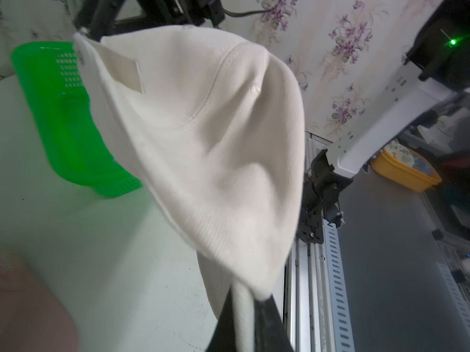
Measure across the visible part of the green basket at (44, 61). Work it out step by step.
Real size: about 33.7 cm
Edge pixels: (31, 43), (107, 197)
Size in pixels = sqrt((107 - 31)^2 + (197 - 43)^2) = 172 px
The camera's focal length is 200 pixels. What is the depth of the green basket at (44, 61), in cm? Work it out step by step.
Depth = focal length * real size / size in pixels = 200 * 33.7 / 172 = 39.2 cm
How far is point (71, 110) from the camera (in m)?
0.45
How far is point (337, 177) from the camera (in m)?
0.39
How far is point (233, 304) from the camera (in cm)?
6.7
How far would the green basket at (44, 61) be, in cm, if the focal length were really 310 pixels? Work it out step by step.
Depth = focal length * real size / size in pixels = 310 * 33.7 / 172 = 60.7 cm
